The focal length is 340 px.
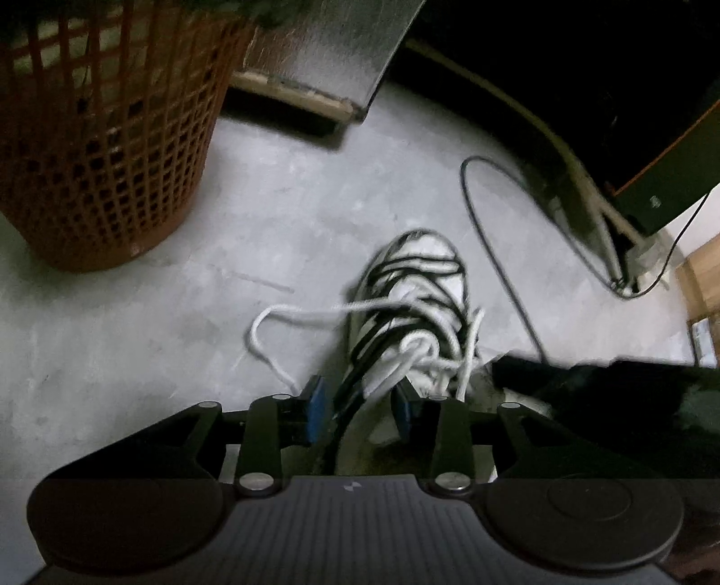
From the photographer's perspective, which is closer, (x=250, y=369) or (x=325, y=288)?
(x=250, y=369)

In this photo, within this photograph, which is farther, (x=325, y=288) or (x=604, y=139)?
(x=604, y=139)

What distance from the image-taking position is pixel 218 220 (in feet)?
0.922

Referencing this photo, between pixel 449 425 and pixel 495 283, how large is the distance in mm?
343

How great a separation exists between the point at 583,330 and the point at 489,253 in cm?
21.8

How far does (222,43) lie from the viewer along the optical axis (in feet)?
0.419

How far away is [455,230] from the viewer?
0.402m

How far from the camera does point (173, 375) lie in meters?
0.214

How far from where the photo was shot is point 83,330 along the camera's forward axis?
0.639 feet

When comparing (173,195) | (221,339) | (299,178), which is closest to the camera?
(173,195)

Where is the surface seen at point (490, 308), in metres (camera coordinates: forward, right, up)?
(0.367, 0.157, -0.007)

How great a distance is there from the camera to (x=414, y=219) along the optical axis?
0.380 m

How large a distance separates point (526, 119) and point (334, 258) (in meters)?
0.559

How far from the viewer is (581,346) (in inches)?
16.50

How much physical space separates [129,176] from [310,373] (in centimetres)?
19.2

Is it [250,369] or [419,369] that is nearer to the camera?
[419,369]

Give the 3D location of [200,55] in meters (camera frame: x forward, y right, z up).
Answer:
(0.120, -0.077, 0.123)

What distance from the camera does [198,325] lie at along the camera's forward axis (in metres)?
0.237

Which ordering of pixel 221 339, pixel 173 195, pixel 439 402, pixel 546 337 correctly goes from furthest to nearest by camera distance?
pixel 546 337 → pixel 221 339 → pixel 173 195 → pixel 439 402

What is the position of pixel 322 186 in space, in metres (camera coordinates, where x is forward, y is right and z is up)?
(0.348, -0.035, 0.125)

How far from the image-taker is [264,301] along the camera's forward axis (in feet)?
0.878

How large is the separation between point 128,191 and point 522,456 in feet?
0.735

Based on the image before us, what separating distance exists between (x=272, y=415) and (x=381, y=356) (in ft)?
0.358
